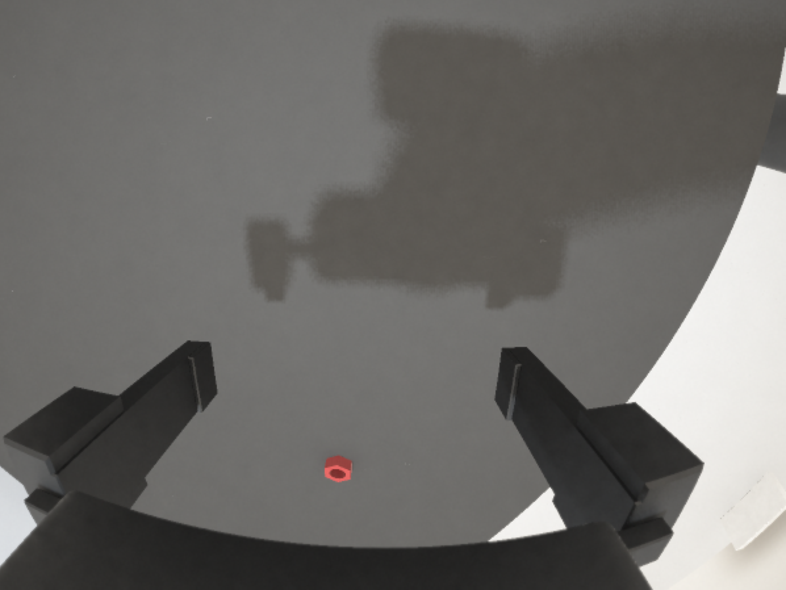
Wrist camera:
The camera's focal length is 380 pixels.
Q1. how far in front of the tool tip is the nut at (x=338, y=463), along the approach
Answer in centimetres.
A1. about 10.0 centimetres

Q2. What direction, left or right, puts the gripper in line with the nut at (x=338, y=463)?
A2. left

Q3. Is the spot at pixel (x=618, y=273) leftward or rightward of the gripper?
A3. right

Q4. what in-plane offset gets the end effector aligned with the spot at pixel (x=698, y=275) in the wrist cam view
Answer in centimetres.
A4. right 22.3 centimetres, up 2.6 centimetres

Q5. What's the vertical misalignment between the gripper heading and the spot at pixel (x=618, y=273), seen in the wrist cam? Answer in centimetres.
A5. up 2.6 centimetres

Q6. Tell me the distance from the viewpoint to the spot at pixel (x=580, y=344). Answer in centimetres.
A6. about 20.8 centimetres

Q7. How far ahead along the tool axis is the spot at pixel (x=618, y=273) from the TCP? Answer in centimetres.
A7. about 6.6 centimetres

